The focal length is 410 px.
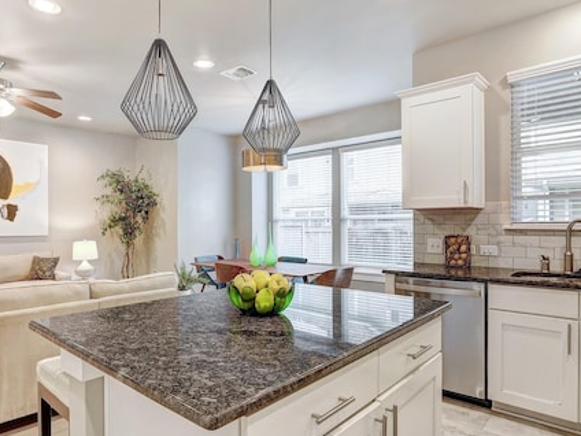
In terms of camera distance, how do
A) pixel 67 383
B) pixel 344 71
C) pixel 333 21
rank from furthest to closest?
pixel 344 71
pixel 333 21
pixel 67 383

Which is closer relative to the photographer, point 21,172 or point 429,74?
point 429,74

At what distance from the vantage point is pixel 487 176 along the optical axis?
332 centimetres

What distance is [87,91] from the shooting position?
14.2 feet

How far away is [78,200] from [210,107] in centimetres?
269

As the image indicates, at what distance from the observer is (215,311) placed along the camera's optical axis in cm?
165

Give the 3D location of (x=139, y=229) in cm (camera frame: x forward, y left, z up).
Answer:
(600, 233, -18)

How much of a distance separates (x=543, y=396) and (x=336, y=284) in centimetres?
186

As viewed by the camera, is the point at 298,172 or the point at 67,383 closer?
the point at 67,383

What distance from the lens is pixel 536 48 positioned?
314 centimetres

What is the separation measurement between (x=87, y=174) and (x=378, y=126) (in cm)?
437

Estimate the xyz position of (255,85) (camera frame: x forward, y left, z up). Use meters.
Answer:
(4.34, 0.39, 1.40)

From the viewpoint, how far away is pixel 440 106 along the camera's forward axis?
10.7 feet

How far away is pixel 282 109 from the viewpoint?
7.45 ft

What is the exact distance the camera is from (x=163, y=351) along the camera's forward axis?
1125 millimetres

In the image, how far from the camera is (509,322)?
8.92 ft

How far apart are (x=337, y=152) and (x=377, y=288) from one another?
1937 millimetres

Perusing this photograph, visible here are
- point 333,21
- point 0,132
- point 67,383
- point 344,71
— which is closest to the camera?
point 67,383

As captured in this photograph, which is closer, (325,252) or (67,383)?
(67,383)

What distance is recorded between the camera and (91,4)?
2.67 metres

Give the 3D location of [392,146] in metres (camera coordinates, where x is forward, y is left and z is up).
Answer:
(5.35, -1.26, 0.91)

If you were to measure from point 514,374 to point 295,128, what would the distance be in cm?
208

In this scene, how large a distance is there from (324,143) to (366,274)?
186 cm
